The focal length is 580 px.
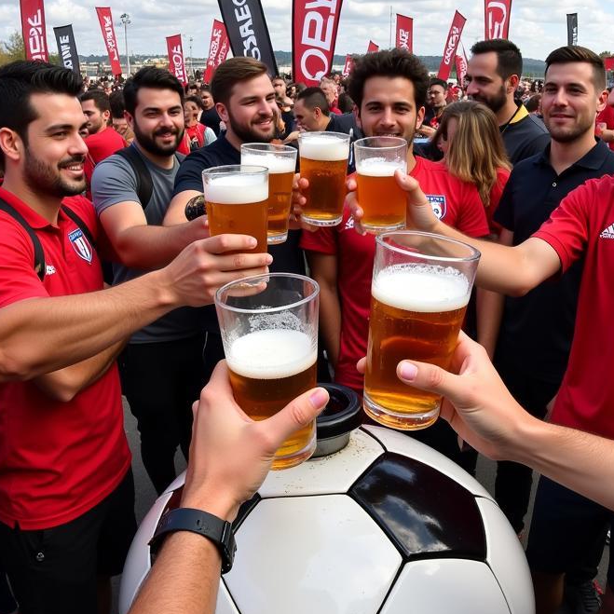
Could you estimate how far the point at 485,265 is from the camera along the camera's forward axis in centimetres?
219

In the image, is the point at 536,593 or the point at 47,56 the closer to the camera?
the point at 536,593

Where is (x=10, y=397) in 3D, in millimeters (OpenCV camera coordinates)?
(-1104, 334, 2232)

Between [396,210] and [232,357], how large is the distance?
88cm

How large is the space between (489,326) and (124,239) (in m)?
2.06

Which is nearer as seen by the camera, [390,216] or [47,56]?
[390,216]

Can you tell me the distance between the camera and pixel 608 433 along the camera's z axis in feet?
7.58

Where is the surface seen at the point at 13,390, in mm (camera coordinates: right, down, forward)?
(-1091, 309, 2225)

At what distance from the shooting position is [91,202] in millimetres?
3246

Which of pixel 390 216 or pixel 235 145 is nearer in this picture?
pixel 390 216

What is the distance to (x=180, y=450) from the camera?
4.75m

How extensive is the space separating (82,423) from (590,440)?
186 cm

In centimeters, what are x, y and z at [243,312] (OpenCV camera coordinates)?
(-14, 1, 132)

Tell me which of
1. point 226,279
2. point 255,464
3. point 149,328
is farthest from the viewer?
point 149,328

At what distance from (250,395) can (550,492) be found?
1774mm

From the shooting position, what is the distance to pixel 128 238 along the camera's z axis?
273 cm

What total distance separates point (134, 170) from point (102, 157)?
3307mm

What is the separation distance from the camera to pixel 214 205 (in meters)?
1.67

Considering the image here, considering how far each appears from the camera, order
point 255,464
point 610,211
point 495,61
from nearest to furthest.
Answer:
point 255,464 → point 610,211 → point 495,61

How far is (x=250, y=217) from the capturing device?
5.42 ft

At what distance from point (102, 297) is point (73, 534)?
1.16m

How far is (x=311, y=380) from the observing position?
1420 millimetres

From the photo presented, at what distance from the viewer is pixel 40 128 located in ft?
8.03
